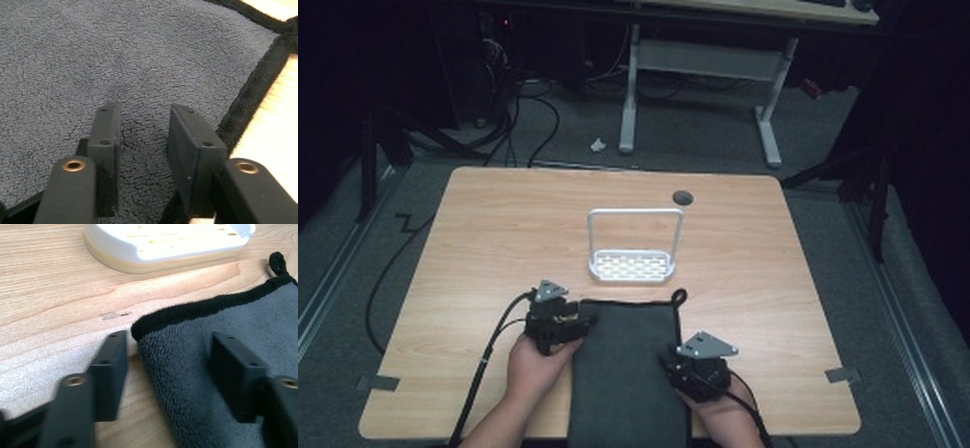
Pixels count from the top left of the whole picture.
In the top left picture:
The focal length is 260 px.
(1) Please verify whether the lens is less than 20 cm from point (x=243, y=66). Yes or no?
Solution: Yes
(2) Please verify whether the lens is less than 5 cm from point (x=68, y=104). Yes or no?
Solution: No
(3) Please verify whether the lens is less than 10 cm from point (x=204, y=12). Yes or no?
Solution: No
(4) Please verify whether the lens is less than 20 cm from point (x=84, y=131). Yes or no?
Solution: Yes
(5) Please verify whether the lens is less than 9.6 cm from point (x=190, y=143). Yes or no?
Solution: Yes
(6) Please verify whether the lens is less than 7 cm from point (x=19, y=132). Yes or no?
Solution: No
